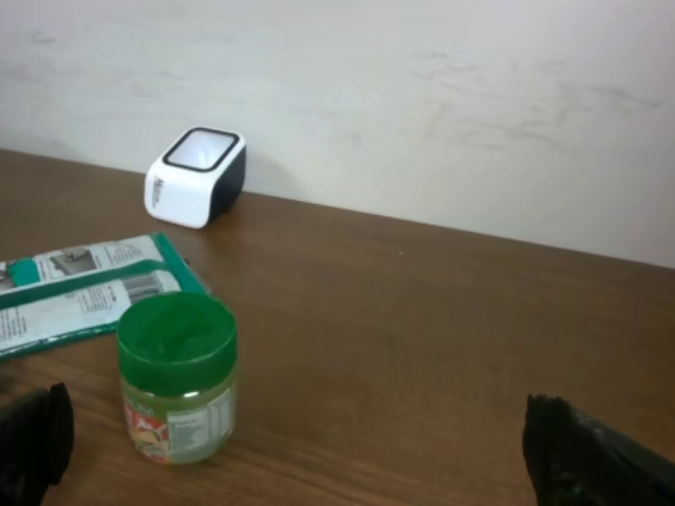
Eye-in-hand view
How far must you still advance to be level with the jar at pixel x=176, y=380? 4.5 in
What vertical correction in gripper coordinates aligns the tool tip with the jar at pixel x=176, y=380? 3.5 in down
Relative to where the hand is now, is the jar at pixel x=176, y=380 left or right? left
